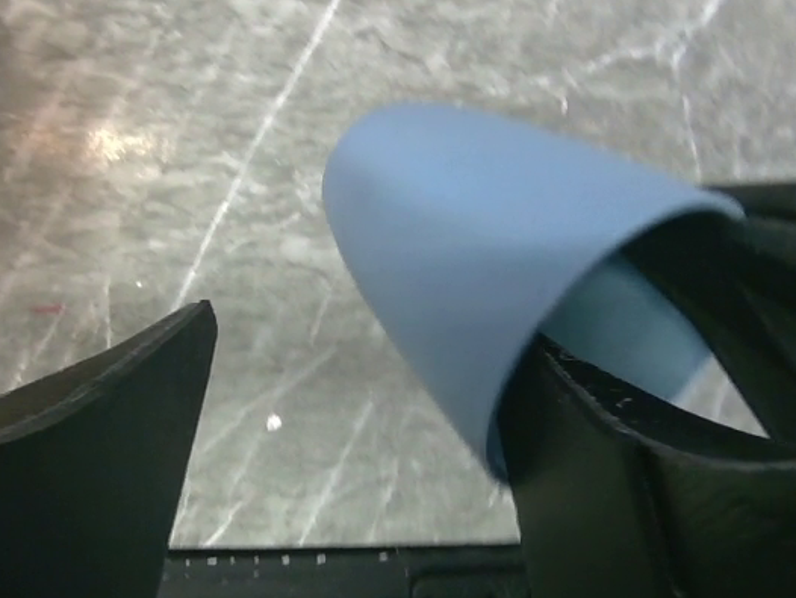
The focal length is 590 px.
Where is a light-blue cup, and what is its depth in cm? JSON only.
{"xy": [483, 226], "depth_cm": 12.2}
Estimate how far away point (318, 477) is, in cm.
34.6
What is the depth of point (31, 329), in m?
0.313
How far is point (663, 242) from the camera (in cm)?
13.8
